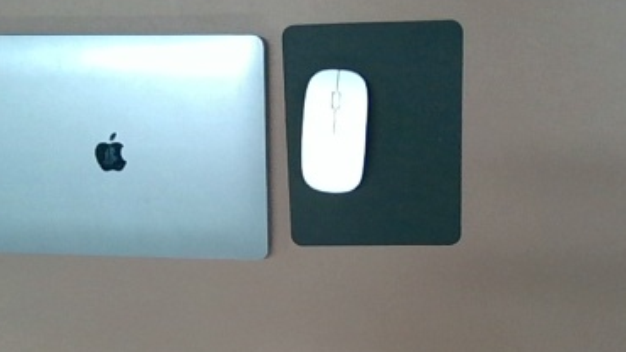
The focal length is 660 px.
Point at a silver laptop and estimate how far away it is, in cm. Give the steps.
Position in the image: (105, 144)
Edges: (108, 36), (108, 254)
Size in the image = 254 - 36 = 218 px
True size ≈ 21.1 cm
Depth = focal length * true size / size in the image = 660 * 21.1 / 218 = 63.9 cm
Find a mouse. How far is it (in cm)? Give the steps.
Position in the image: (335, 100)
Edges: (330, 192), (338, 70)
Size in the image = sqrt((338 - 330)^2 + (192 - 70)^2) = 122 px
True size ≈ 11.2 cm
Depth = focal length * true size / size in the image = 660 * 11.2 / 122 = 60.6 cm
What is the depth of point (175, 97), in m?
0.612
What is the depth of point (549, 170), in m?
0.614
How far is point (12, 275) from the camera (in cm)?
66.9
